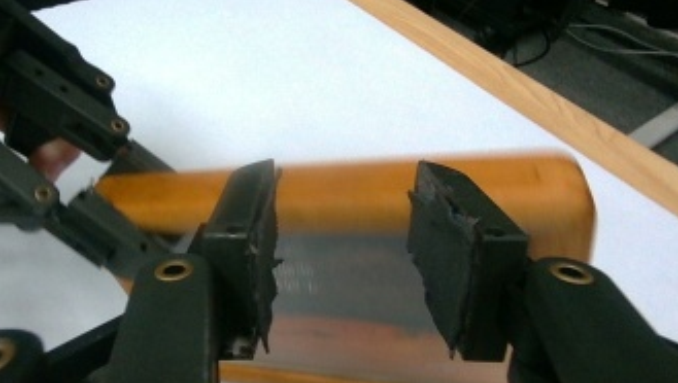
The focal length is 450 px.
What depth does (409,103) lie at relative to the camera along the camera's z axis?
404 millimetres

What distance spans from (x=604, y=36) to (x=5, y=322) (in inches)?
84.74

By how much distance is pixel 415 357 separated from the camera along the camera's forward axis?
0.176 m

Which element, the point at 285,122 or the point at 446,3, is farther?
the point at 446,3

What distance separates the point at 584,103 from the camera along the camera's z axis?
1.549 meters

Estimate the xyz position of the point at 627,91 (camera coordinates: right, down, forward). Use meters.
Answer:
(0.995, -0.349, 1.626)

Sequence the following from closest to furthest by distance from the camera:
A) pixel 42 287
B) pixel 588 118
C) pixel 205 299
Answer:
pixel 205 299
pixel 42 287
pixel 588 118

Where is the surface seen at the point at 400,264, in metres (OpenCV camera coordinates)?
(0.017, 0.021, 0.131)

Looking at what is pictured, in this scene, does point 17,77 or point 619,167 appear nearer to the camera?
point 17,77

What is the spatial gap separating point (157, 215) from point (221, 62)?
0.965ft

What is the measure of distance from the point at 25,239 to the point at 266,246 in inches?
10.28

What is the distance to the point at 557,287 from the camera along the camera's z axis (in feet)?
0.220

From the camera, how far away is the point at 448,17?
5.462 ft

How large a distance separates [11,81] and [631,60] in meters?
2.059

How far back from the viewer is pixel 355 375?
195mm

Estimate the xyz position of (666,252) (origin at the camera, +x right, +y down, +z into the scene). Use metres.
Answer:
(0.225, 0.042, 0.329)

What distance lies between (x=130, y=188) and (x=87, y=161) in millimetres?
190

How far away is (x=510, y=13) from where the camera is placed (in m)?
1.582

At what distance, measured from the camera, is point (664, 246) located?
332 millimetres

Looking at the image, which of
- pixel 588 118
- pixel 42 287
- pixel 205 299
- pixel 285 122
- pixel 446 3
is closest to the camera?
pixel 205 299

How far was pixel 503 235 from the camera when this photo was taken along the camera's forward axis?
7.3cm

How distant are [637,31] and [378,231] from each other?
2101mm
